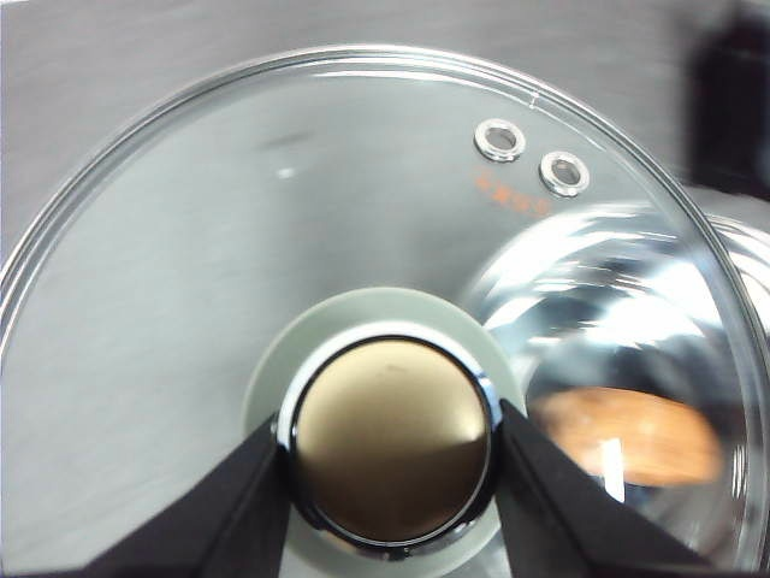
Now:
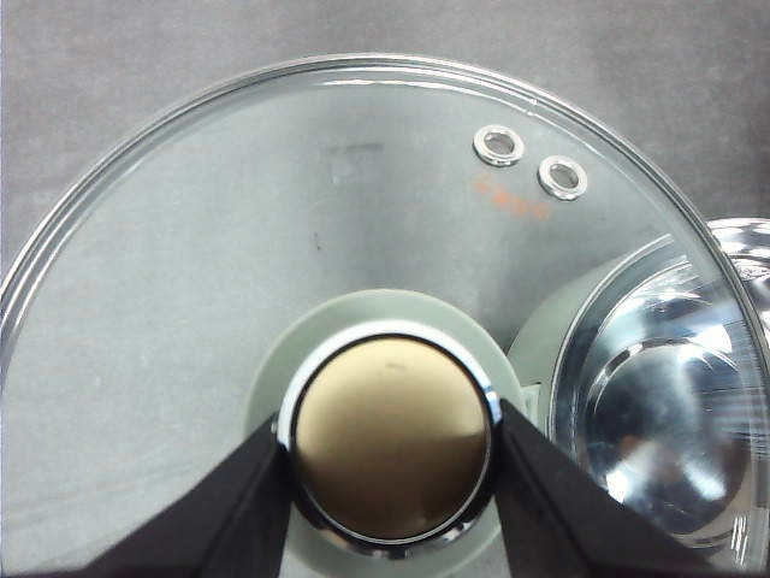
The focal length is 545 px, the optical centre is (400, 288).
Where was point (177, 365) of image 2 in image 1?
[90, 411]
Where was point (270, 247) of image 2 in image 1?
[175, 280]
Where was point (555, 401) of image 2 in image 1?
hidden
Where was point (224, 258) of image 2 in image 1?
[129, 297]
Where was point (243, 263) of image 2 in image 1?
[149, 299]
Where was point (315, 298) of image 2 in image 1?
[227, 326]
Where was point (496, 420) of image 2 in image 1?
on the gripper
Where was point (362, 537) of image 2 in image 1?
moved
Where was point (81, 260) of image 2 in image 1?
out of view
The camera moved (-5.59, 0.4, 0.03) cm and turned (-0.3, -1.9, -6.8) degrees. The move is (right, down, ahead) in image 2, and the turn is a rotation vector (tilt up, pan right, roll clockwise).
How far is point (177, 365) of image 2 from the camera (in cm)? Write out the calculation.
Match in image 1: (90, 411)
Lens distortion: small
Without the rotation = (90, 411) rotated by (0.3, 1.9, 6.8) degrees = (102, 370)
Shift in x = 102 - 177 = -75 px
Pixels from centre = 102 - 400 = -298 px
Depth = (focal length * move right - pixels from centre * move ahead) / shift = (545 * (-5.59) - (-298) * 0.03) / (-75) = (-3046.55 - (-8.94)) / (-75) = -3037.61 / (-75) = 40.5 cm
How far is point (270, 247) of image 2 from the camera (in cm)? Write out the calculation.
Match in image 1: (175, 280)
Lens distortion: small
Without the rotation = (175, 280) rotated by (0.3, 1.9, 6.8) degrees = (198, 252)
Shift in x = 198 - 270 = -72 px
Pixels from centre = 198 - 400 = -202 px
Depth = (focal length * move right - pixels from centre * move ahead) / shift = (545 * (-5.59) - (-202) * 0.03) / (-72) = (-3046.55 - (-6.06)) / (-72) = -3040.49 / (-72) = 42.2 cm
